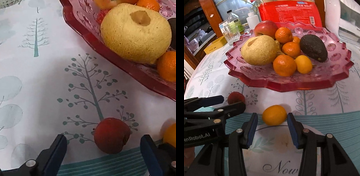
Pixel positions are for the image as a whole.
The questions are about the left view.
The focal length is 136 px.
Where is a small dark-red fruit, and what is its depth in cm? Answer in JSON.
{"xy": [111, 135], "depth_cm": 11.0}
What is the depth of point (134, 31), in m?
0.10
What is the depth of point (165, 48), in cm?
11.6
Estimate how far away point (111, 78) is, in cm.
16.4
